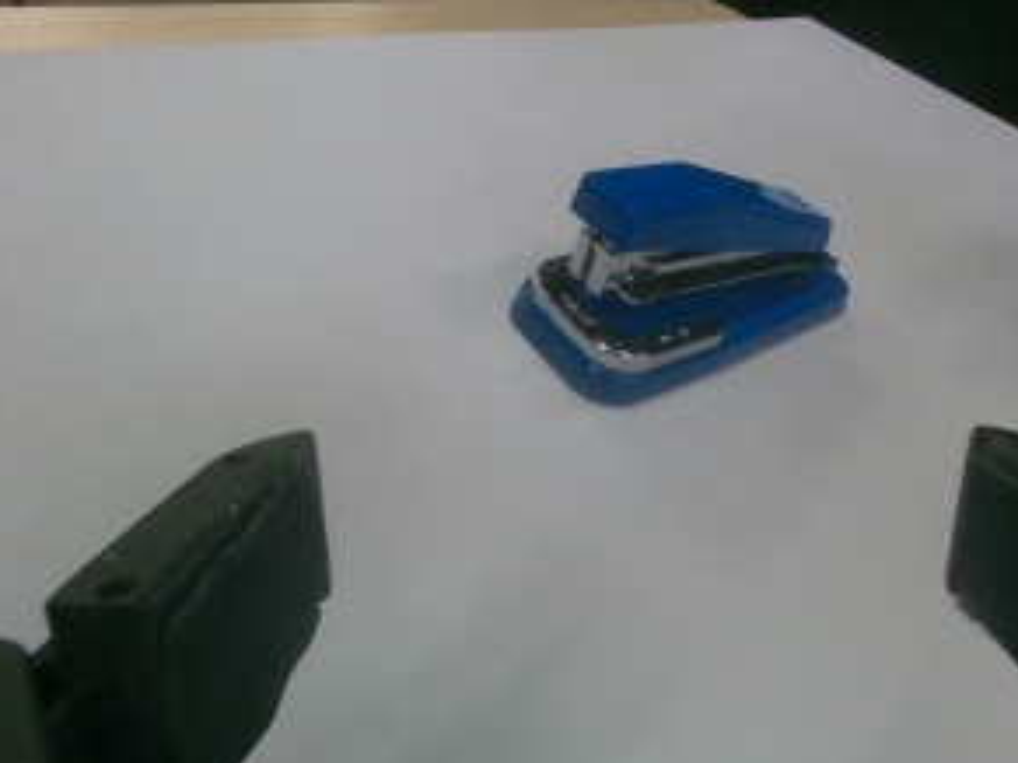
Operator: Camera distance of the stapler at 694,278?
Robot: Maybe 24.7 centimetres.
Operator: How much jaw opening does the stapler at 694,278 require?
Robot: 6.9 centimetres or so.
